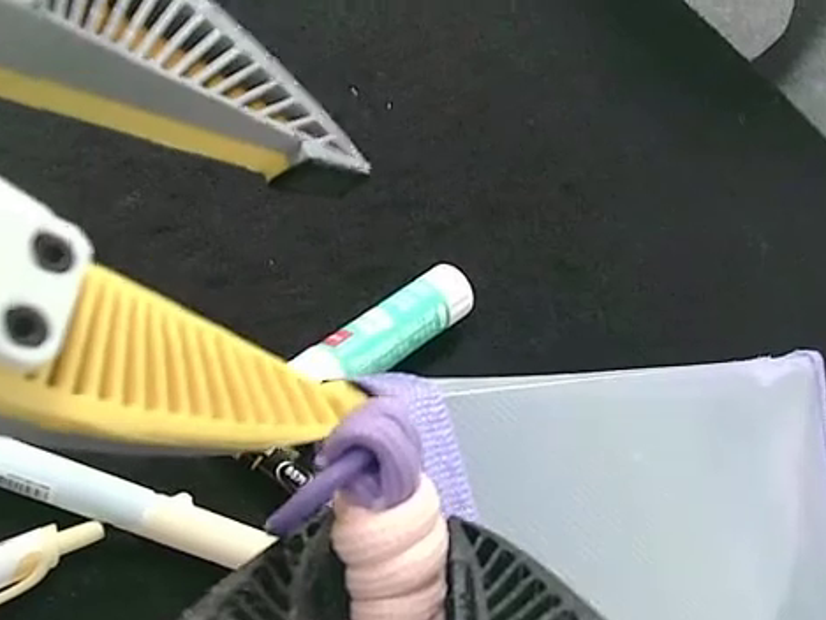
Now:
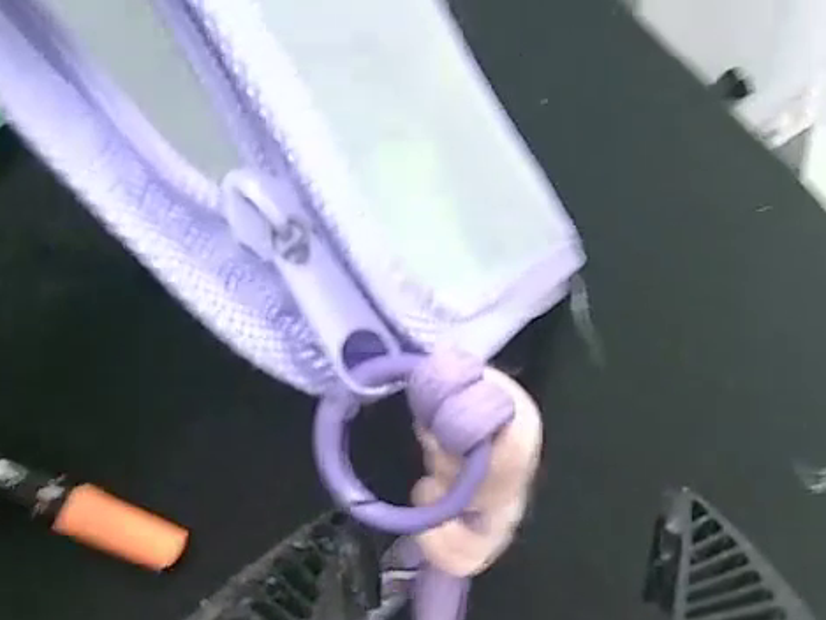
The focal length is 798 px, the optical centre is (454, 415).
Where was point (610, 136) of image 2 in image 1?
out of view
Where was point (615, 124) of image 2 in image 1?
out of view
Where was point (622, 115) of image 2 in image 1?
out of view
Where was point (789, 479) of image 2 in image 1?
out of view
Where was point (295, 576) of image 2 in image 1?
on the gripper
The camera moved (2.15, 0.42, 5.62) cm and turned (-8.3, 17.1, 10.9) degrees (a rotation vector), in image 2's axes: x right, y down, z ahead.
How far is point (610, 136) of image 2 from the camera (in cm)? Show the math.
Same point in image 1: out of view, so can't triangulate
Estimated depth: about 35.1 cm
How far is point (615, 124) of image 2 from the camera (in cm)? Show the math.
Same point in image 1: out of view, so can't triangulate
Estimated depth: about 35.8 cm
